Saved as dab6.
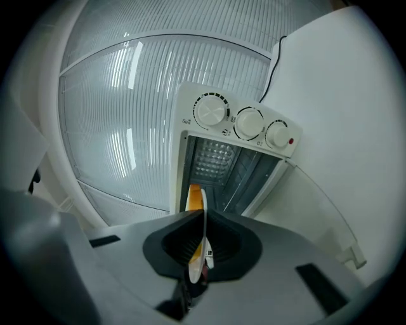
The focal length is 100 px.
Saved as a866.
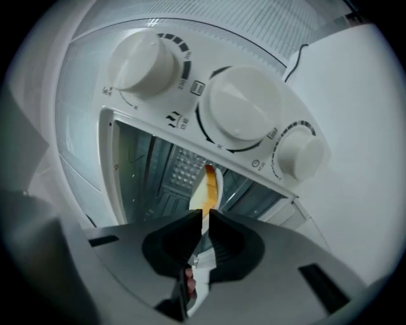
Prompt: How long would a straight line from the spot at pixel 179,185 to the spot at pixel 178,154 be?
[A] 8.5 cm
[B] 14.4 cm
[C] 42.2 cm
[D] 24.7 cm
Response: B

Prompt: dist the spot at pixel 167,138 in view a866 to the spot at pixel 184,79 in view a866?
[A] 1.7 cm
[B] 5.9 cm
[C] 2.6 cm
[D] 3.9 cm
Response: D

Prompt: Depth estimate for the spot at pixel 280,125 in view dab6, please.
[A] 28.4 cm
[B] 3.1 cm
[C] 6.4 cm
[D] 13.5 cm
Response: D

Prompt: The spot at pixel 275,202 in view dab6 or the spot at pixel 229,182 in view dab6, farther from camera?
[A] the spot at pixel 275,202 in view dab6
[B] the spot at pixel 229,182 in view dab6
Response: B

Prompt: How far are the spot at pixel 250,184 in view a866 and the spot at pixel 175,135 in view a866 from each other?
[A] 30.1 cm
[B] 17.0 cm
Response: B

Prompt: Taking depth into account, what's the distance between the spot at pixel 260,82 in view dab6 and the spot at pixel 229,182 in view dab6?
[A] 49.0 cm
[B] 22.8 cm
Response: A

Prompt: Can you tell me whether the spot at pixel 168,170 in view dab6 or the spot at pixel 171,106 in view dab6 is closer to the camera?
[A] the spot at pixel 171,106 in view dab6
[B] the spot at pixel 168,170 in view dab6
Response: A

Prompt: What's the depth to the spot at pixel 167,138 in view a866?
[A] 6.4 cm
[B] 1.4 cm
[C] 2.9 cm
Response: A

